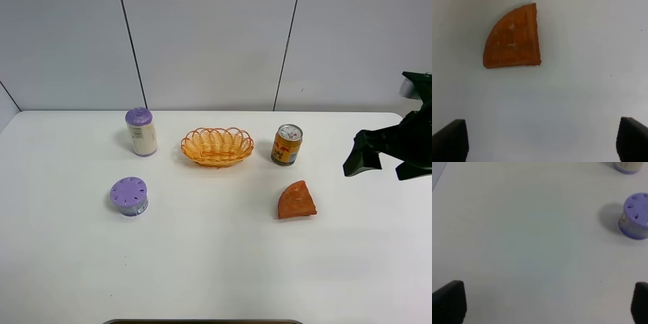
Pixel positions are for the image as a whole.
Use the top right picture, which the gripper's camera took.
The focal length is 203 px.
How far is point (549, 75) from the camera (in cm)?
31.4
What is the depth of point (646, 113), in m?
0.299
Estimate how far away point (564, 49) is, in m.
0.307
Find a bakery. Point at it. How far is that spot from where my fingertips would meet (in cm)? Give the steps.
Where the fingertips would meet: pixel (547, 134), depth ~ 12.0 cm
Bakery: pixel (512, 38), depth ~ 28.4 cm
Forward = object depth - fingertip depth = 28.4 - 12.0 = 16.4 cm
Right of the fingertips ~ -4.1 cm
Down from the fingertips ~ -9.1 cm
Total distance = sqrt(forward**2 + right**2 + down**2) = sqrt(16.4**2 + (-4.1)**2 + (-9.1)**2) = 19.2 cm
